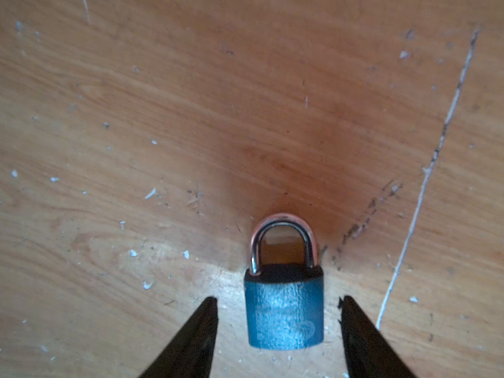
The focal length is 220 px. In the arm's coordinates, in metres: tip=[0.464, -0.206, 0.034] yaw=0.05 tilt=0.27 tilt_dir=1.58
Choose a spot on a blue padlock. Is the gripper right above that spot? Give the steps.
Blue padlock: at (284, 309)
Where the gripper would land: (275, 303)
Error right in the picture ≈ 0.004 m
Error up in the picture ≈ -0.002 m
Picture right, in the arm's axes = (cos(yaw), sin(yaw)) = (cos(0.05), sin(0.05)) = (0.999, 0.050)
Picture up, in the arm's axes = (-sin(yaw), cos(yaw)) = (-0.050, 0.999)
Move = error right × picture right + error up × picture up = 0.004 × (0.999, 0.050) + (-0.002) × (-0.050, 0.999) = (0.004, -0.002) m
New position = tip + move = (0.464, -0.206) + (0.004, -0.002) = (0.468, -0.208) m
Length of the move = √(0.004² + (-0.002)²) = 0.004 m
Lined up (within 0.02 m)? 0.004 < 0.02, so yes
